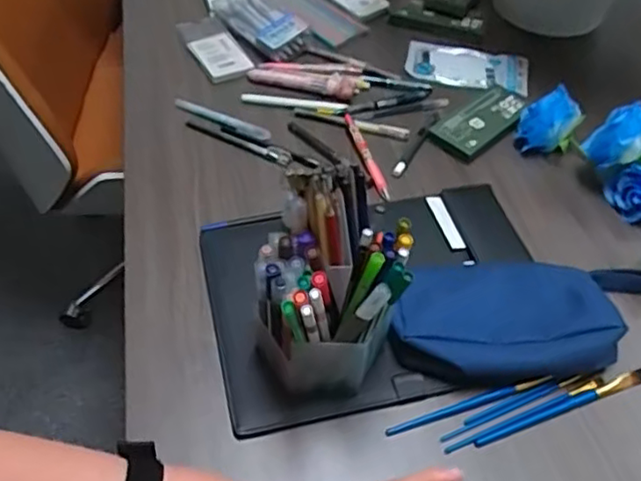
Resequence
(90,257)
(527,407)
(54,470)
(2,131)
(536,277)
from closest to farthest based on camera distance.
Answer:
(54,470), (527,407), (536,277), (2,131), (90,257)

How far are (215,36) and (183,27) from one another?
0.157 ft

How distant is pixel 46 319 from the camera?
1.43 metres

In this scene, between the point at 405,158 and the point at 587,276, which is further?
the point at 405,158

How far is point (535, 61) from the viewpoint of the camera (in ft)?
3.24

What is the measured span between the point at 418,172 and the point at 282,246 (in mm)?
313

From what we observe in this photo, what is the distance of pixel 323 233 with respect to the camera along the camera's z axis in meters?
0.48

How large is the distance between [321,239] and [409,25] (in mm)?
586

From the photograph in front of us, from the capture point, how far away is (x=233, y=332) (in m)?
0.65

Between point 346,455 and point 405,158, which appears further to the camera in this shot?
point 405,158

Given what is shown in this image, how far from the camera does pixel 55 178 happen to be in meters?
1.02

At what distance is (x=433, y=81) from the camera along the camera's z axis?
2.850 ft

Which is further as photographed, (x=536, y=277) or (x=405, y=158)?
(x=405, y=158)

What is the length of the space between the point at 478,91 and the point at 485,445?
483 mm

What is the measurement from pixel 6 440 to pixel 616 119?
2.150ft

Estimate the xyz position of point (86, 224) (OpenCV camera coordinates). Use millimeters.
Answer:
(-518, -36, 1392)

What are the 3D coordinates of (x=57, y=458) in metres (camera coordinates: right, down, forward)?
(-0.145, 0.120, 0.347)

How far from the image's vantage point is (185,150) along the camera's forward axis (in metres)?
0.79

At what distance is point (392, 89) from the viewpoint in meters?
0.84

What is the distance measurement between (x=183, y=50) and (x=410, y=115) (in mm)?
344

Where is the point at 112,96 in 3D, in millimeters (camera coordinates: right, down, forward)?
(-427, -295, 1293)

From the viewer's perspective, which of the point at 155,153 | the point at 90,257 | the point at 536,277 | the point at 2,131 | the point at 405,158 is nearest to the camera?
the point at 536,277

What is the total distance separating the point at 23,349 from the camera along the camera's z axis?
1433 millimetres
